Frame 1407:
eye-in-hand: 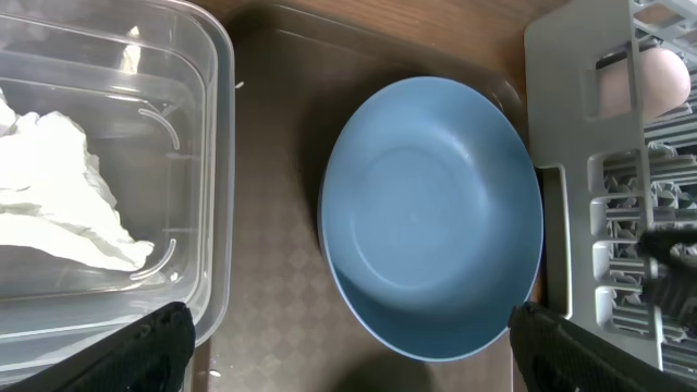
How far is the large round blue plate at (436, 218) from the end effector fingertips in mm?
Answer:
221
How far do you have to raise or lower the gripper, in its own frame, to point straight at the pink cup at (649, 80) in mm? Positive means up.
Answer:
+29
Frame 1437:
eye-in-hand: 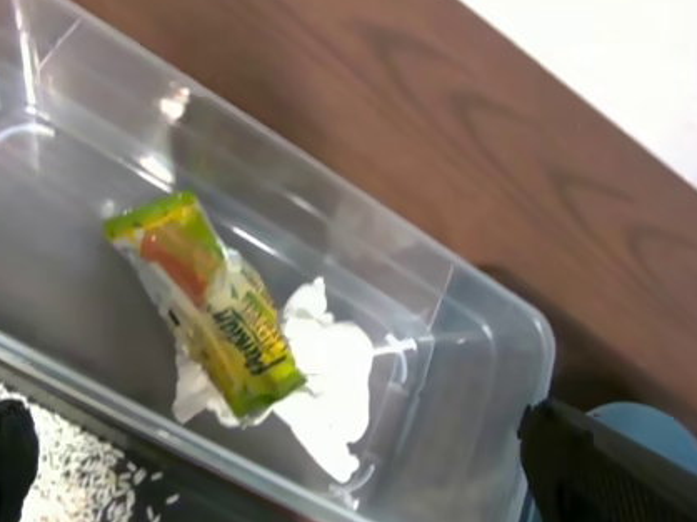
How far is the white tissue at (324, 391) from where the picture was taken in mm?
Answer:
301
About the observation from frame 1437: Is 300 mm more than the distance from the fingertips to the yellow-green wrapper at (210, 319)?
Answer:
yes
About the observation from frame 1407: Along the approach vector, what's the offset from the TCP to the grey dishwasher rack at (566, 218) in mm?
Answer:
225
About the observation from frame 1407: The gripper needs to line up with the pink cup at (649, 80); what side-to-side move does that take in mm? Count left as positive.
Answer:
-260
